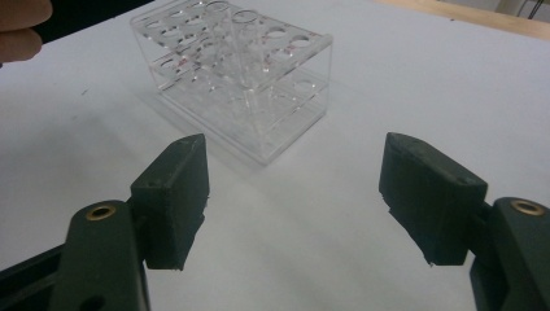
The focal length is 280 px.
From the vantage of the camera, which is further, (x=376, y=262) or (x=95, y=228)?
(x=376, y=262)

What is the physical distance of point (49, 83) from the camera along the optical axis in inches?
12.46

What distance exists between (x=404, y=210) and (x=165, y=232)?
71mm

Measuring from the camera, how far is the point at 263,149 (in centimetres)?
21.8

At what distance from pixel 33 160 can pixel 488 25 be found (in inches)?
21.53

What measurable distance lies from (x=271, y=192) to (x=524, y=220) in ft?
0.507

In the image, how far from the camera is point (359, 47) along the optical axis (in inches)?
12.76

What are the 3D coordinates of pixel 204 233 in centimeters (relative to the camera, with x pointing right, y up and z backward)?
(-4.7, -5.2, -18.7)

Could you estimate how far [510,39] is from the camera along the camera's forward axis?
315 millimetres

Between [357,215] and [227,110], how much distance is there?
0.126 meters

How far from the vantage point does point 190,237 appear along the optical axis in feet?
0.272

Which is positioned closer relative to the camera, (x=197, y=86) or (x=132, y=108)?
(x=197, y=86)

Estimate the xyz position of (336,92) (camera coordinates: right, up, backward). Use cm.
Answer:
(6.0, 6.1, -27.4)

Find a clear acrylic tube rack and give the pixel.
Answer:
[247, 71]

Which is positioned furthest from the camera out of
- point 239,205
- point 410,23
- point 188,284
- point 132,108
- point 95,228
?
point 410,23

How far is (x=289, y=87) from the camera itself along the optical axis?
0.232 meters

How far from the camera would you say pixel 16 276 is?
6.0 cm

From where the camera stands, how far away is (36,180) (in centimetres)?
22.5
